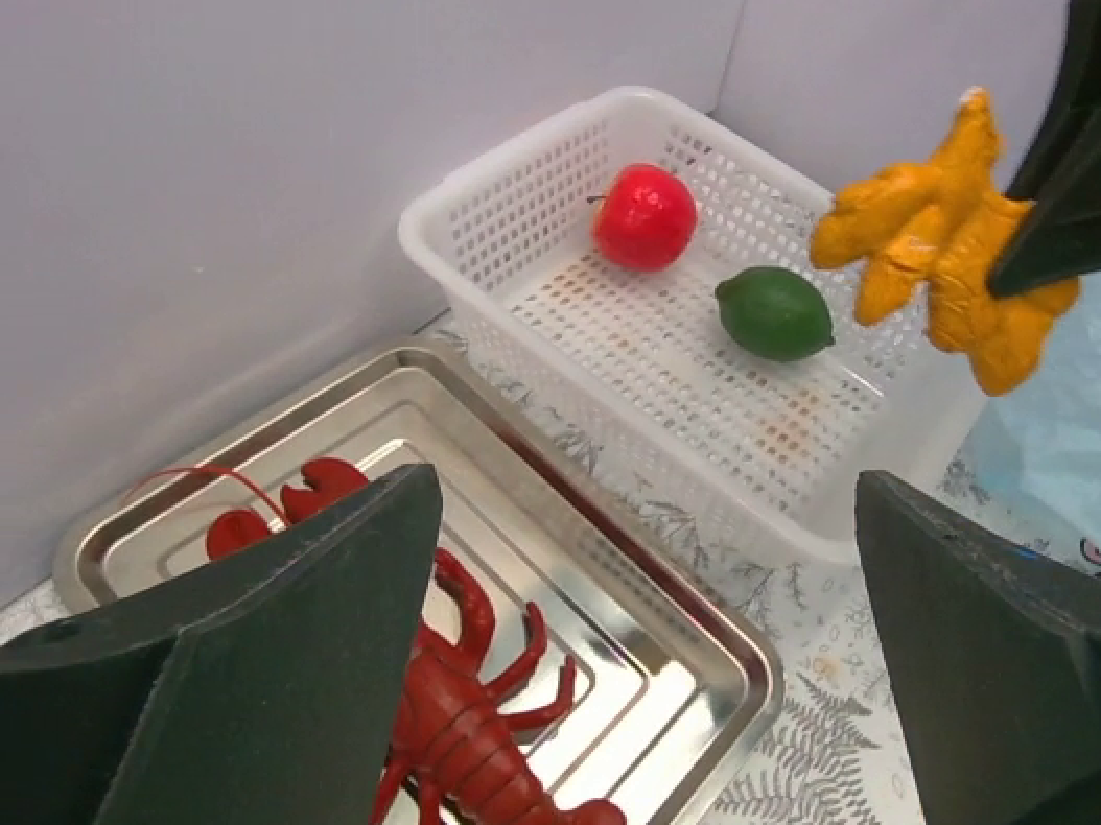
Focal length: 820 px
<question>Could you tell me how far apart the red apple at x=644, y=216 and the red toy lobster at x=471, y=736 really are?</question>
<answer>37 centimetres</answer>
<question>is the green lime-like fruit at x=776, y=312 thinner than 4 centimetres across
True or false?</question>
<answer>false</answer>
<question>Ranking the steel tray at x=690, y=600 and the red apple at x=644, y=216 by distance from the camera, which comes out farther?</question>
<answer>the red apple</answer>
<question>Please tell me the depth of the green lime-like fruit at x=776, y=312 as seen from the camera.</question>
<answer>59 centimetres</answer>
